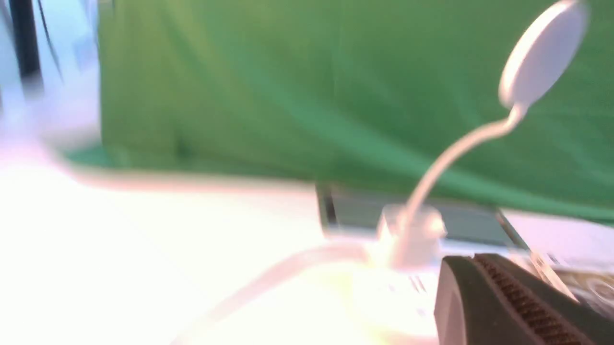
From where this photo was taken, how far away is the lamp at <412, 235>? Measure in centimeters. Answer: 44.7 centimeters
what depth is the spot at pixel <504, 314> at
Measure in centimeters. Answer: 9.1 centimeters
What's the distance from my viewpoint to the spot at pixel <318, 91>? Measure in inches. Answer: 23.4 inches
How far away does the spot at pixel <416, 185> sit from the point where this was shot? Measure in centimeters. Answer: 65.3 centimeters
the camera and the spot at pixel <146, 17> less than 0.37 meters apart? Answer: No
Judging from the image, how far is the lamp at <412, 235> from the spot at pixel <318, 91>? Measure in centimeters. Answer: 25.0 centimeters
